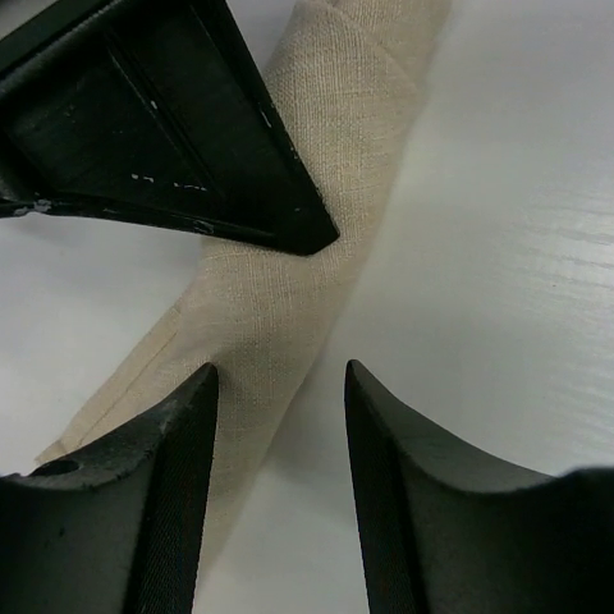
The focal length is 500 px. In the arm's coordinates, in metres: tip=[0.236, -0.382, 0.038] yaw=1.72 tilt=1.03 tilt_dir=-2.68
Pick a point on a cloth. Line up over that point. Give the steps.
Cloth: pixel (257, 310)
Where the gripper would land: (302, 369)
Offset right in the picture: about -0.008 m
Offset up in the picture: about 0.018 m
Picture right, in the arm's axes = (cos(yaw), sin(yaw)) = (cos(1.72), sin(1.72)) = (-0.149, 0.989)
Picture up, in the arm's axes = (-sin(yaw), cos(yaw)) = (-0.989, -0.149)
Move = offset right * picture right + offset up * picture up = -0.008 * (-0.149, 0.989) + 0.018 * (-0.989, -0.149) = (-0.017, -0.011) m
New position = tip + move = (0.236, -0.382) + (-0.017, -0.011) = (0.219, -0.393) m
Length of the move = sqrt((-0.017)^2 + (-0.011)^2) = 0.02025 m
Lined up to begin with (within 0.02 m)? 0.02025 >= 0.02, so no
